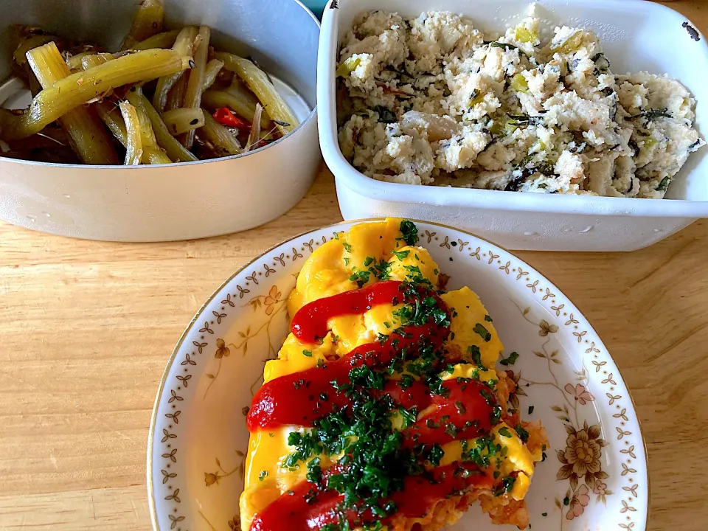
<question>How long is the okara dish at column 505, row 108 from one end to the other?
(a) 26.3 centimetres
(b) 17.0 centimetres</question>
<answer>b</answer>
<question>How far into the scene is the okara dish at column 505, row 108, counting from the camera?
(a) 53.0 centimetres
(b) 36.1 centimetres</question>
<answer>b</answer>
